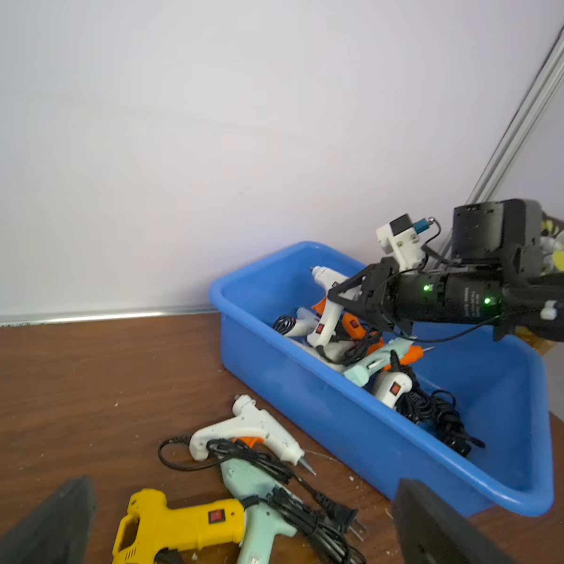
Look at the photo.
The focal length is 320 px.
Q1. Does the gripper lie to the right of the pale green gun at (379, 358) in the frame?
A: No
B: Yes
A1. A

Q2. Horizontally speaking, does the small white gun at (390, 388) need to move left or right to be in the middle of the image?
A: right
B: left
A2. B

